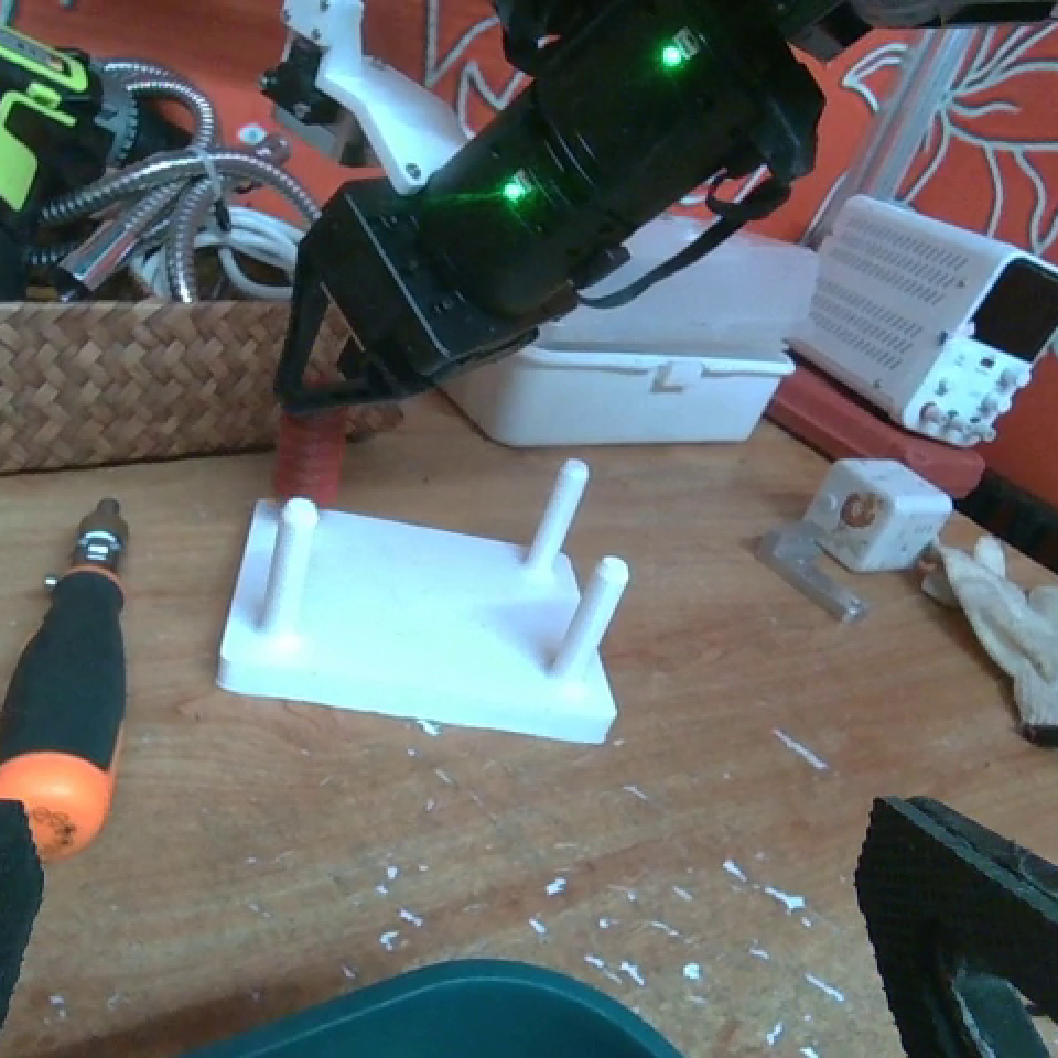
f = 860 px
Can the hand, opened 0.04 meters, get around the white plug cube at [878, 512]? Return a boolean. false
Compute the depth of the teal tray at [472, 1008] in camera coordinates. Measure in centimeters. The teal tray at [472, 1008] appears at a camera distance of 18.5 centimeters.
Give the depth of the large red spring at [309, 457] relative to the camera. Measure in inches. Looking through the camera, the large red spring at [309, 457] is about 14.7 inches away.
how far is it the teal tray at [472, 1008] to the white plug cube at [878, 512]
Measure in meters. Measured point to point, the teal tray at [472, 1008] and the white plug cube at [878, 512] are 0.440 meters apart.
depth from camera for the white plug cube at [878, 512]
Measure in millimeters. The white plug cube at [878, 512] is at a depth of 520 millimeters.
